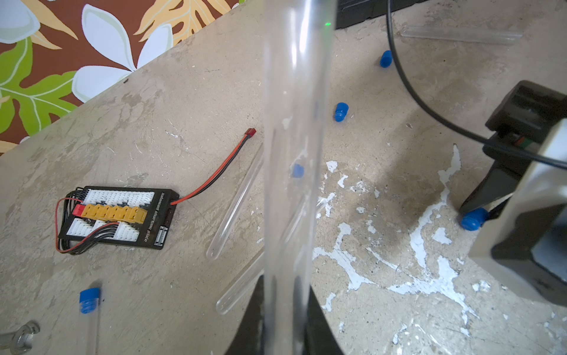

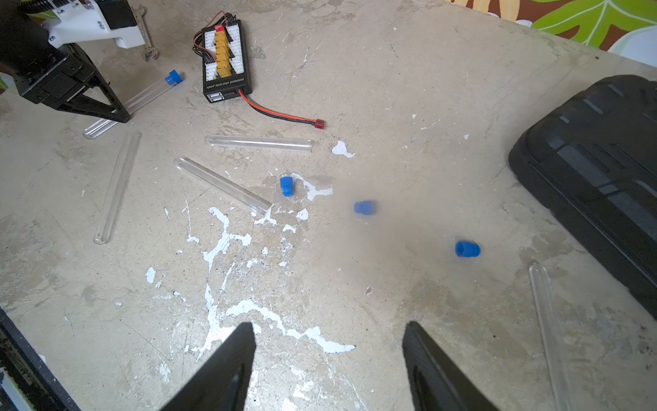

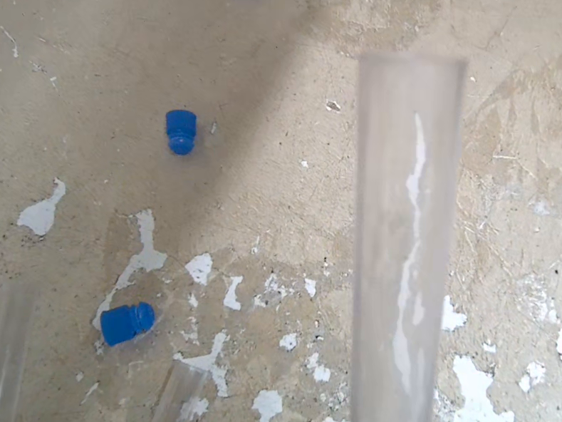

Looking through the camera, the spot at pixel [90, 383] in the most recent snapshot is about 257mm away.
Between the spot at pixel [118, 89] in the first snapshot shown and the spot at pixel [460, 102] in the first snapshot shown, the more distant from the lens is the spot at pixel [118, 89] in the first snapshot shown.
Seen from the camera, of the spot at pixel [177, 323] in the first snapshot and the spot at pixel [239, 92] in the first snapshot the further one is the spot at pixel [239, 92] in the first snapshot.
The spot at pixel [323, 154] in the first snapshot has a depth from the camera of 257mm.
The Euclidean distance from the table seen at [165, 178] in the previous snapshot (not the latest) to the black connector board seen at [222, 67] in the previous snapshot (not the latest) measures 173mm.
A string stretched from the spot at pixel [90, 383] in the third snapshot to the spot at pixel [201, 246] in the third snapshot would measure 77mm.
